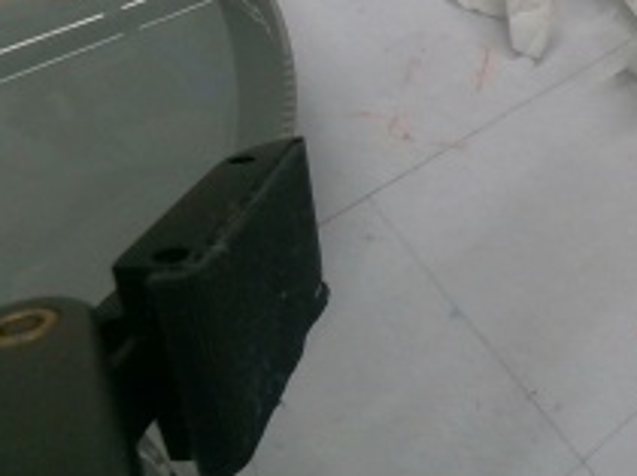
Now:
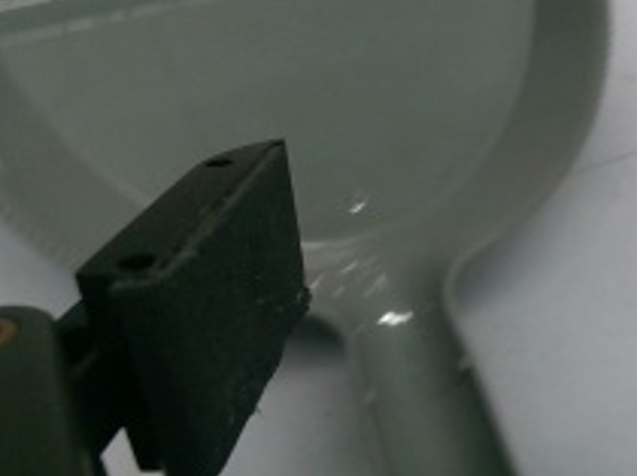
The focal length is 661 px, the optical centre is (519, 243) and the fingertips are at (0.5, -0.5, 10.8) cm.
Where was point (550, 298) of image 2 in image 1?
[318, 369]
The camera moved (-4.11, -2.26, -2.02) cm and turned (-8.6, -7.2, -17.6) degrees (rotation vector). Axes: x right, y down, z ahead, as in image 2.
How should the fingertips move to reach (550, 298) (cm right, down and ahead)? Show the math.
Same point in image 1: (318, 369)
Lens distortion: small
With the camera's turn undone = (318, 369) rotated by (8.6, 7.2, 17.6) degrees = (394, 216)
Shift in x = 394 - 550 = -156 px
Pixels from centre = 394 - 519 = -125 px
Depth = (focal length * move right - pixels from centre * move ahead) / shift = (661 * (-4.11) - (-125) * (-2.02)) / (-156) = (-2716.71 - 252.5) / (-156) = -2969.21 / (-156) = 19.0 cm
Right of the camera = (x - centre x) * depth / focal length = (550 - 519) * 19.0 / 661 = 0.9 cm
Down from the camera = (y - centre y) * depth / focal length = (298 - 243) * 19.0 / 661 = 1.6 cm
Offset = (right, down, depth) - fingertips = (0.9, 1.6, 19.0) - (0.5, -0.5, 10.8) = (0.4, 2.1, 8.2) cm
Between the fingers? no
